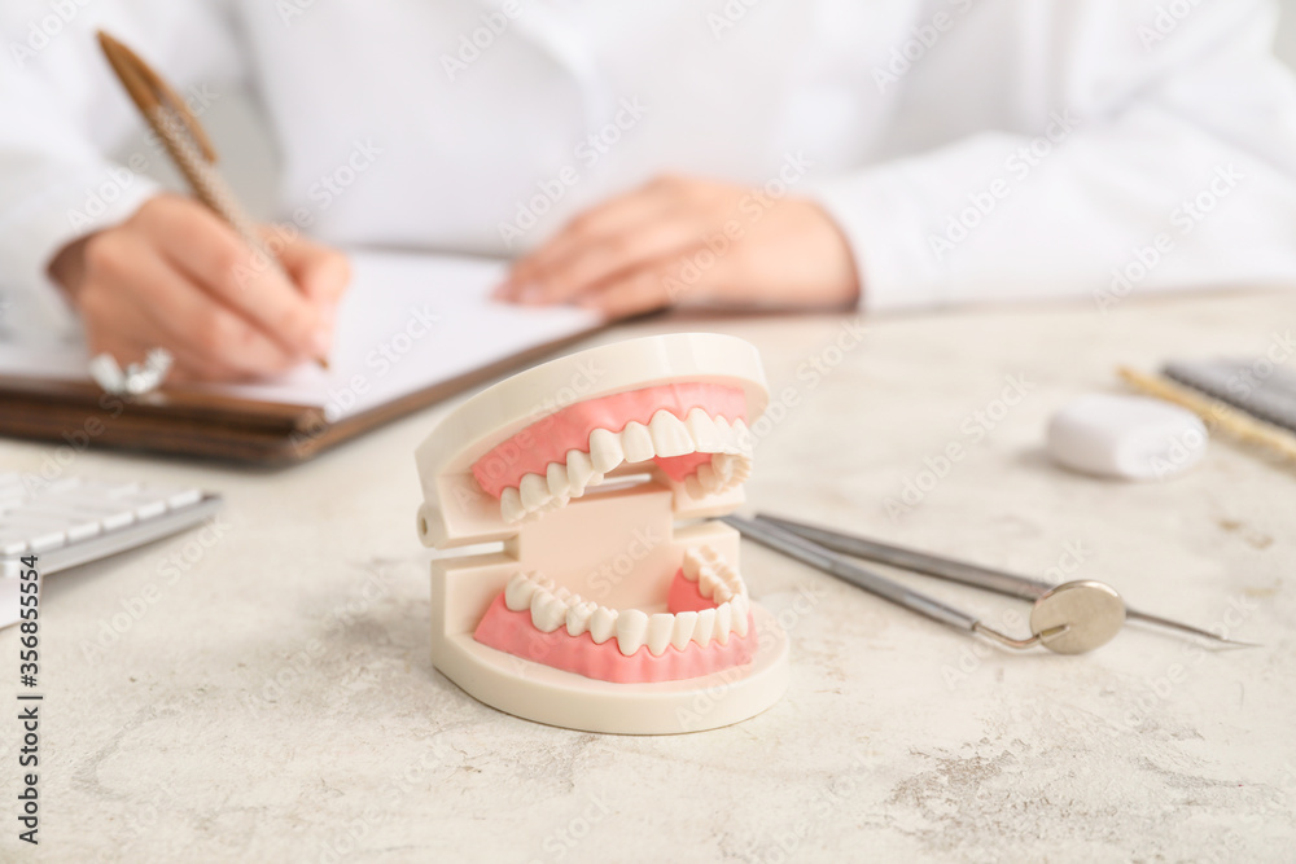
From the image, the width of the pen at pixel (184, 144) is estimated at 12 mm.
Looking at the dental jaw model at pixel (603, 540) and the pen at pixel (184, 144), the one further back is the pen.
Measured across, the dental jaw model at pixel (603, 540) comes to 69 mm.
